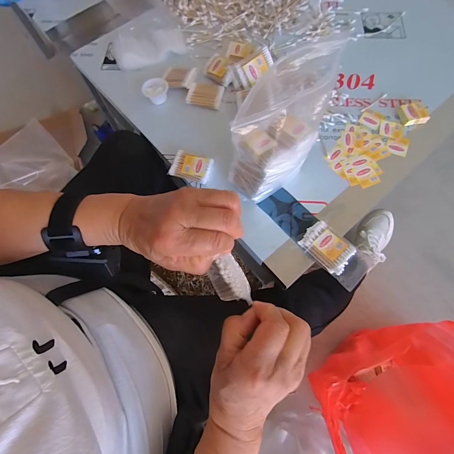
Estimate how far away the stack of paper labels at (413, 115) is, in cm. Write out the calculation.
Edge pixels: (397, 113), (429, 113)
Actual size: about 6.3 cm
Size in the image = 429 - 397 = 32 px
Focal length: about 270 px
Distance = focal length * actual size / size in the image = 270 * 6.3 / 32 = 53.2 cm
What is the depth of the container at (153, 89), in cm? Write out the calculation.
Edge pixels: (157, 77), (157, 105)
Actual size: about 6.0 cm
Size in the image = 105 - 77 = 28 px
Distance = focal length * actual size / size in the image = 270 * 6.0 / 28 = 57.9 cm
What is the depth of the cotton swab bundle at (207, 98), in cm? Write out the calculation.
Edge pixels: (188, 90), (221, 99)
Actual size: about 7.4 cm
Size in the image = sqrt((221 - 188)^2 + (99 - 90)^2) = 34 px
Distance = focal length * actual size / size in the image = 270 * 7.4 / 34 = 58.8 cm
